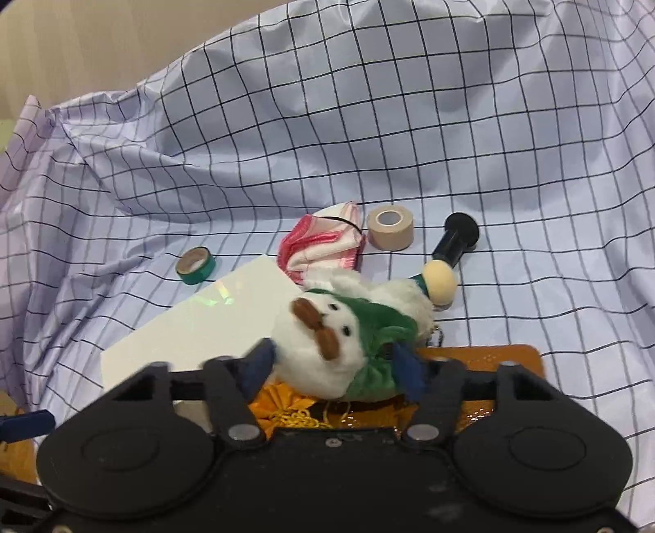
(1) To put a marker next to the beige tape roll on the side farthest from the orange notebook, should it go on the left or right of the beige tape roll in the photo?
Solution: Left
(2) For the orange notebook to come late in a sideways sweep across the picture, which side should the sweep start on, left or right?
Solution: Left
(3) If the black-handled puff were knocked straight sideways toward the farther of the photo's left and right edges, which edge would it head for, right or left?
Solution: Left
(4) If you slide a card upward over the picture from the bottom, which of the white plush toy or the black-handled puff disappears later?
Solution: The black-handled puff
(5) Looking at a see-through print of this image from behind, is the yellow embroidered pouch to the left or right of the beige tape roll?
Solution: Right
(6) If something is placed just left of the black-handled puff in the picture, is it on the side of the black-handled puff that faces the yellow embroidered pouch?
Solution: Yes
